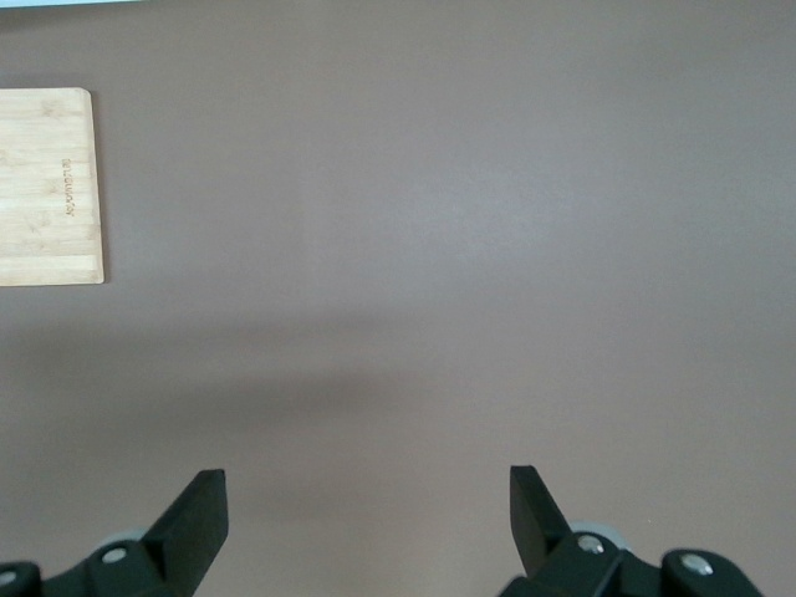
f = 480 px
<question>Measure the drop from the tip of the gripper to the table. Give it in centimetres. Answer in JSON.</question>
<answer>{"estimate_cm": 45.4}</answer>
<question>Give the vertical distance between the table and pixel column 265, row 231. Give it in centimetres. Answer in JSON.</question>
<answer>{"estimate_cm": 0.0}</answer>
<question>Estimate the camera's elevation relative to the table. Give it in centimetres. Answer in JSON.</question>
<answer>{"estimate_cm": 61.2}</answer>
